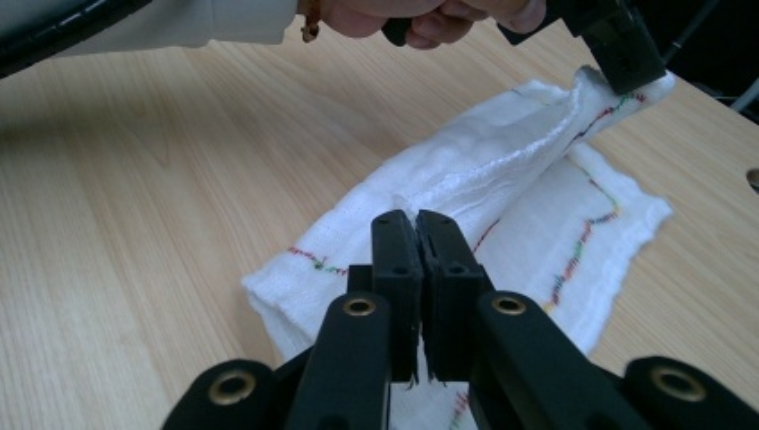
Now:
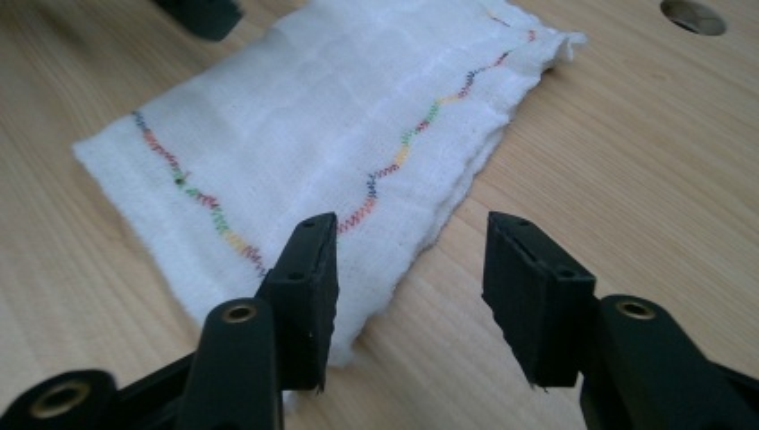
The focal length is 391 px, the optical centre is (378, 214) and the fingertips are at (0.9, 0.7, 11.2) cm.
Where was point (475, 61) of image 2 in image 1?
[589, 212]
